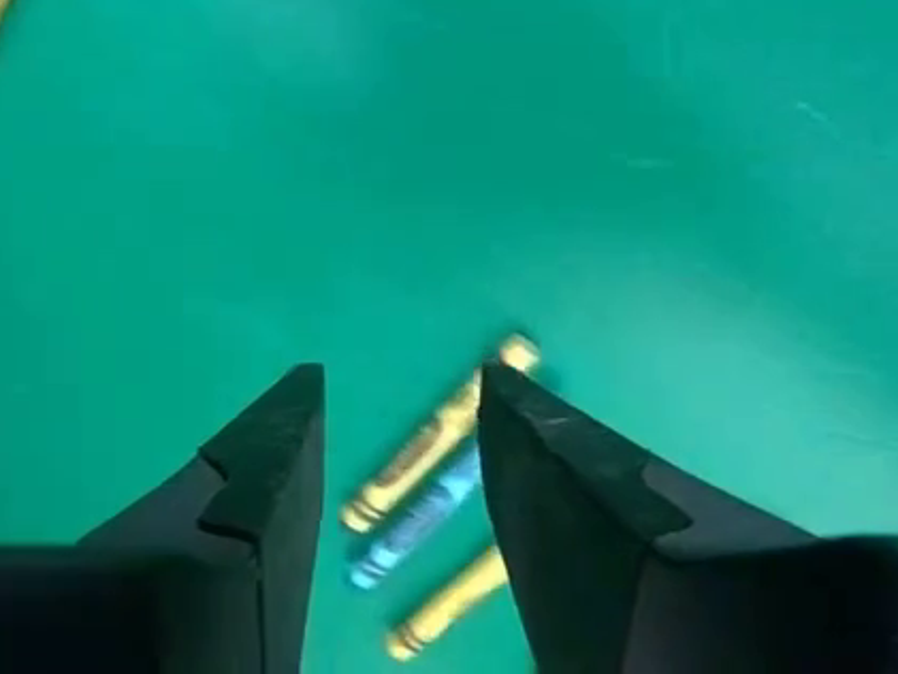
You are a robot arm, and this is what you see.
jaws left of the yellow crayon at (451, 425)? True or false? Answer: true
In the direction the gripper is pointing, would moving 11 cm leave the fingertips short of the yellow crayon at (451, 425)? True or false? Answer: false
